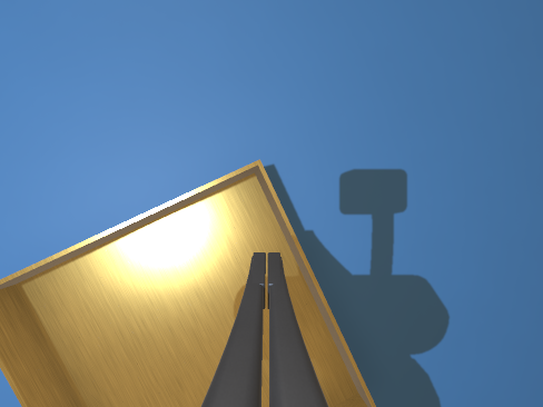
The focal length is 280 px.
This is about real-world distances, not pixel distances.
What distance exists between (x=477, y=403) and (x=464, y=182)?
0.781 feet

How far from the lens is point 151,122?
10.67 inches

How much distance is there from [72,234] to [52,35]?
0.597 feet

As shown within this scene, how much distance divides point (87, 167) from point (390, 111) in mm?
300

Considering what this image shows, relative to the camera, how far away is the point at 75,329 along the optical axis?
0.252 meters

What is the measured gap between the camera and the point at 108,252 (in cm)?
25.9

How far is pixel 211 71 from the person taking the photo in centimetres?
28.0

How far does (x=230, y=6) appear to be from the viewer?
28.4 centimetres

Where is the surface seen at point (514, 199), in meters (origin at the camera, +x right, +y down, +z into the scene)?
(0.260, -0.003, 0.314)

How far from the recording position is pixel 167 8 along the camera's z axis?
0.277 meters

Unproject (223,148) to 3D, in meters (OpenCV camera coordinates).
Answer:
(-0.047, -0.052, 0.278)

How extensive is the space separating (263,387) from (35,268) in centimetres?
22.6

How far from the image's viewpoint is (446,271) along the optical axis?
11.89 inches

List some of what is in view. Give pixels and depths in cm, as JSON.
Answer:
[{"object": "tray", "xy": [156, 333], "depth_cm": 26.1}]

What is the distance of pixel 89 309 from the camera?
0.255 meters
